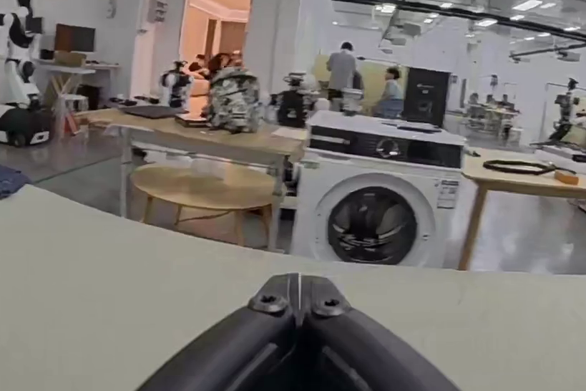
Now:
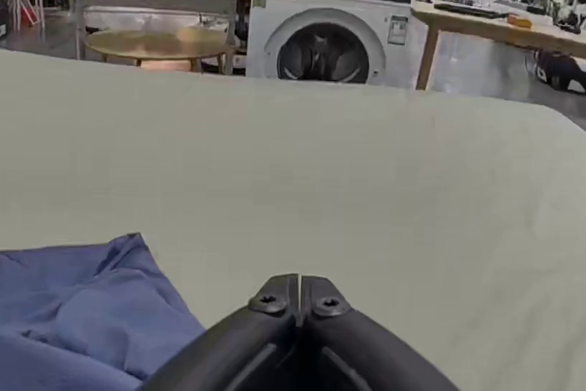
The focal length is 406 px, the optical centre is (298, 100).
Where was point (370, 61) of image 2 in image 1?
[420, 223]
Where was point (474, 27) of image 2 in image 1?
[523, 187]
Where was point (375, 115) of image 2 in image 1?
[431, 310]
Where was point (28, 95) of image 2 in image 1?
[84, 269]
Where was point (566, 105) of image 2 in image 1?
out of view
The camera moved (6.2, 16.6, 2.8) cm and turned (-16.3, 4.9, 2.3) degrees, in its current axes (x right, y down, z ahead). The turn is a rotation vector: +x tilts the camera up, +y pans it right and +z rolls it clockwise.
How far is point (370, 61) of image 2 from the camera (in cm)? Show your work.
Match in image 1: (420, 223)
Lens distortion: too large to triangulate
Depth ~ 150.6 cm
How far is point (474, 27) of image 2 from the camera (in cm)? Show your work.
Match in image 1: (523, 187)
Lens distortion: too large to triangulate
Depth ~ 145.3 cm
